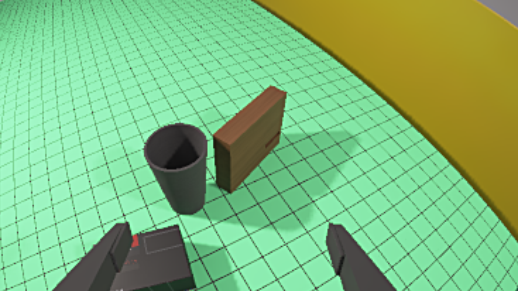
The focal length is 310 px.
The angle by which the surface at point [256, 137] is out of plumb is 0°.
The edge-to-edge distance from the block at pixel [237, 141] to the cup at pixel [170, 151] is 11 mm.
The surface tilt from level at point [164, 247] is 0°.
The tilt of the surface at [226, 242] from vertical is 90°.
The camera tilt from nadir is 42°.
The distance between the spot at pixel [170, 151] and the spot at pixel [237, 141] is 84 mm.
